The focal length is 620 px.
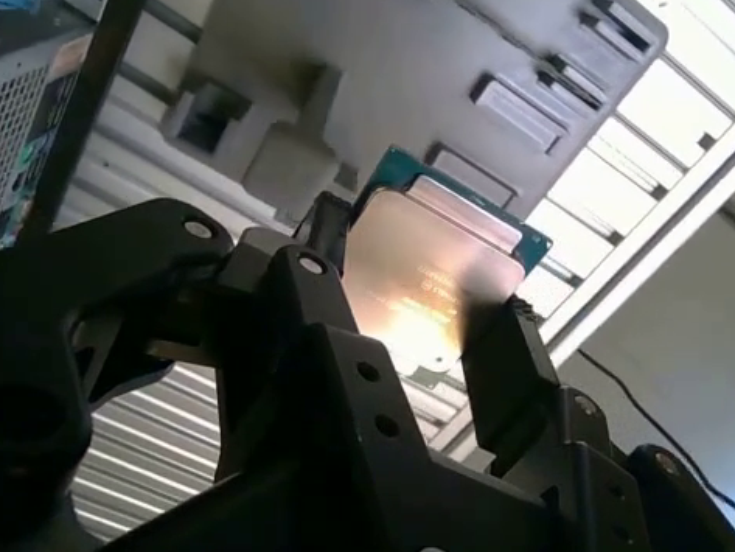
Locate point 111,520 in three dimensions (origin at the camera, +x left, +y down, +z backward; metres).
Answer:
(0.230, 0.220, -0.554)

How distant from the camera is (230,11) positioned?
0.335 m

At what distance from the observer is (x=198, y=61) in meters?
0.348

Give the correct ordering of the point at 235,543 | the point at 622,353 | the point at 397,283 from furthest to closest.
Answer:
1. the point at 622,353
2. the point at 397,283
3. the point at 235,543

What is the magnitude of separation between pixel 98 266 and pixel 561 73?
29.4cm

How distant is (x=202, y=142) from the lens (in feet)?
1.105

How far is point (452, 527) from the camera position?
0.220ft

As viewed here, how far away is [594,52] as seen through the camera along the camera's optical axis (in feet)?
1.104

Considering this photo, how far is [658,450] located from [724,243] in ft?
4.663

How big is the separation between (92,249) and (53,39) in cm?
24.2

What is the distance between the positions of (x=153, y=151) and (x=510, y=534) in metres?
0.353

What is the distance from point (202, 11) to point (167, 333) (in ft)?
0.942

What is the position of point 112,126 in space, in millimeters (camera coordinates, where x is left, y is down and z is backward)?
(150, -88, -373)

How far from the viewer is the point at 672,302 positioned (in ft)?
4.597

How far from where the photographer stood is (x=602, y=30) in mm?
311

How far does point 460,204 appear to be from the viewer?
134 millimetres

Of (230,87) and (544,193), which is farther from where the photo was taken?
(544,193)

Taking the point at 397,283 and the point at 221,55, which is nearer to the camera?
the point at 397,283

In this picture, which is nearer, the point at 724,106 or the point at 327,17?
the point at 327,17

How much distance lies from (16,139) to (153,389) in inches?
9.01

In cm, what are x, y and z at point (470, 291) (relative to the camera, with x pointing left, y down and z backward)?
(-2.4, 0.4, -14.4)

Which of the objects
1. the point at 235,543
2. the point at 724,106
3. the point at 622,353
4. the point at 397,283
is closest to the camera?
the point at 235,543

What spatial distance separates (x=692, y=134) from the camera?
1.204 feet
